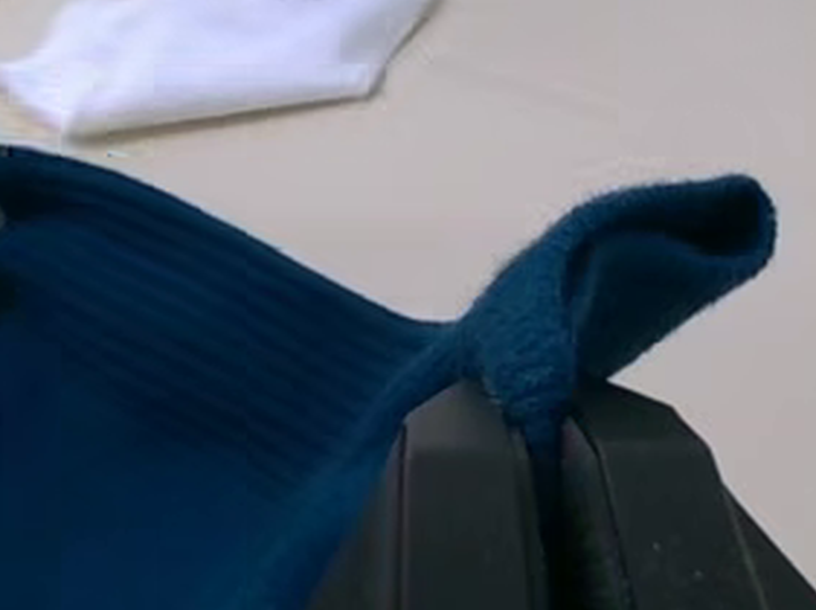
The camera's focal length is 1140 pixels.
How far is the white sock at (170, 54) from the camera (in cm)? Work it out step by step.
True size ≈ 14.7 cm
Opposite edges: (5, 87), (432, 2)
Apparent size = √((432 − 5)² + (87 − 2)²) = 435 px
Depth = focal length × true size ÷ apparent size = 1140 × 14.7 ÷ 435 = 38.5 cm
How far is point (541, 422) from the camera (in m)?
0.081
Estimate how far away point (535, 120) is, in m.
0.324
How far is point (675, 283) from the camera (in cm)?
9.6
